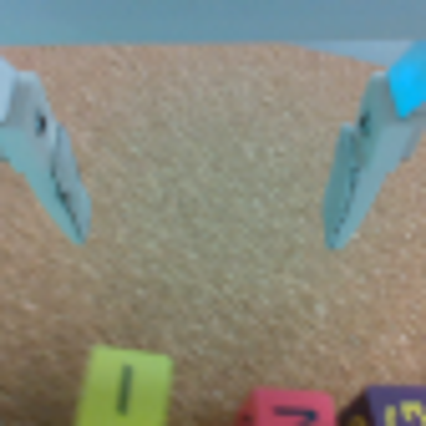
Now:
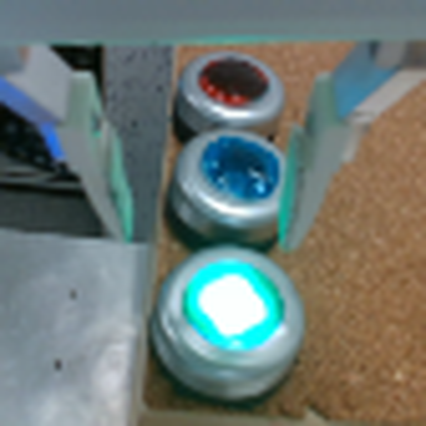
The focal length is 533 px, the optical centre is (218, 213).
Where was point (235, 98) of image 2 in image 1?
out of view
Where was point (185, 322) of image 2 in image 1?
out of view
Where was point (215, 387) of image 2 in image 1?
out of view
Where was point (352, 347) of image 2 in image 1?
out of view
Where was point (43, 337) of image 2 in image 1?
out of view
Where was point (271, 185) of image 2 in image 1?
out of view
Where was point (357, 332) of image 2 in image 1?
out of view
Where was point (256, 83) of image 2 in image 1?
out of view
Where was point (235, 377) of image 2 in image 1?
out of view
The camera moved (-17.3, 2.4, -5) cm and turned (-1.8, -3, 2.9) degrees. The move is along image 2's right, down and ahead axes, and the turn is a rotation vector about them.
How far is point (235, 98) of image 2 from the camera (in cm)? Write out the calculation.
Same point in image 1: out of view, so can't triangulate
Estimated depth ≈ 32.3 cm
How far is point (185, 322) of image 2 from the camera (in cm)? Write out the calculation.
Same point in image 1: out of view, so can't triangulate
Estimated depth ≈ 22.7 cm
